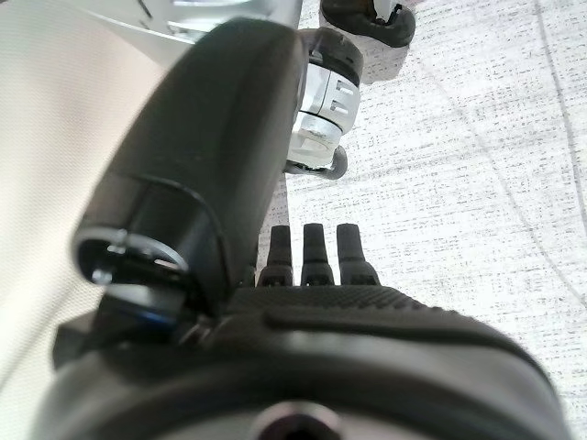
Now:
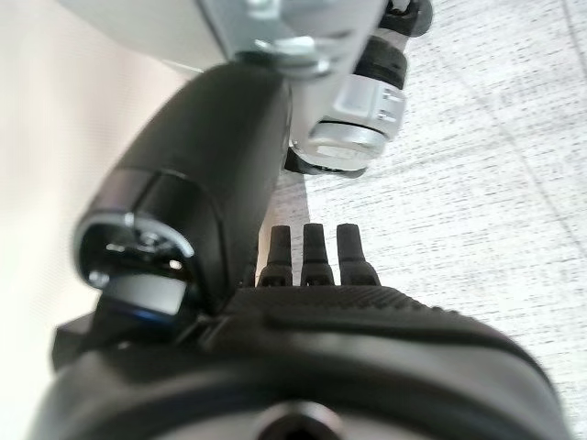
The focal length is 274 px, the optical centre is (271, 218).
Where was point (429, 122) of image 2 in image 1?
[407, 130]
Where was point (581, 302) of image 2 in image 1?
[543, 312]
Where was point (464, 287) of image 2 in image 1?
[434, 292]
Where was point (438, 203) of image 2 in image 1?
[413, 209]
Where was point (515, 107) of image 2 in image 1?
[487, 121]
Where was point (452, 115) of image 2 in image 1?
[429, 125]
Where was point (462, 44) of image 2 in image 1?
[442, 57]
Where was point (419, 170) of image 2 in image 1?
[396, 175]
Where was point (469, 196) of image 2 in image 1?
[441, 203]
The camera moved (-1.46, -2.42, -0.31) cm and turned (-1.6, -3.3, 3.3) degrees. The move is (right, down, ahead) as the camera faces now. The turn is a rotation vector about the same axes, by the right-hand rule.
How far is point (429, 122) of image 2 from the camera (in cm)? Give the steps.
Match in image 1: (407, 130)
Lens distortion: small
Without the rotation = (407, 130) rotated by (1.6, 3.3, -3.3) degrees = (423, 110)
Parallax in y = 110 - 122 = -12 px
Pixels from centre = 110 - 218 = -108 px
Depth = (focal length * move down - pixels from centre * move ahead) / parallax = (274 * (-2.42) - (-108) * (-0.31)) / (-12) = (-663.08 - 33.48) / (-12) = -696.56 / (-12) = 58.0 cm
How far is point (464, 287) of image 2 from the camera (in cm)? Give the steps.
Match in image 1: (434, 292)
Lens distortion: small
Without the rotation = (434, 292) rotated by (1.6, 3.3, -3.3) degrees = (459, 276)
Parallax in y = 276 - 287 = -11 px
Pixels from centre = 276 - 218 = 58 px
Depth = (focal length * move down - pixels from centre * move ahead) / parallax = (274 * (-2.42) - 58 * (-0.31)) / (-11) = (-663.08 - (-17.98)) / (-11) = -645.1 / (-11) = 58.6 cm
